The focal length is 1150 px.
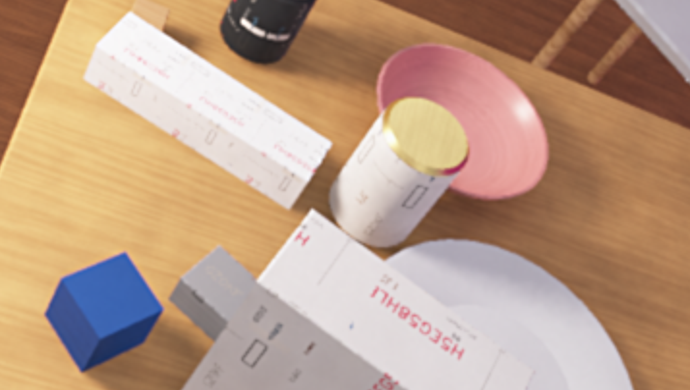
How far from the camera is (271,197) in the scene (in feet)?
2.99

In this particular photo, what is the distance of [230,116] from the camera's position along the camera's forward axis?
0.89 m

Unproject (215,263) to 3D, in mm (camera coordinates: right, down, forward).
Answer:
(-90, 48, 819)

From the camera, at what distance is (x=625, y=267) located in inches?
40.66

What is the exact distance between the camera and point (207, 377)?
2.234 ft

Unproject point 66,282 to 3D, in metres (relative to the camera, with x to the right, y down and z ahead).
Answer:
(-0.174, 0.055, 0.745)

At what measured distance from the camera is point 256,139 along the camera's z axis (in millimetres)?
884

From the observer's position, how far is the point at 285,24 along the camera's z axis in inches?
37.17

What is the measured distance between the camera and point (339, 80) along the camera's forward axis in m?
1.02

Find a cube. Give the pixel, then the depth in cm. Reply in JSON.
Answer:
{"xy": [103, 311], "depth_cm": 74.4}

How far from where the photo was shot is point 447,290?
921 mm

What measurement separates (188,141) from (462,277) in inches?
9.60
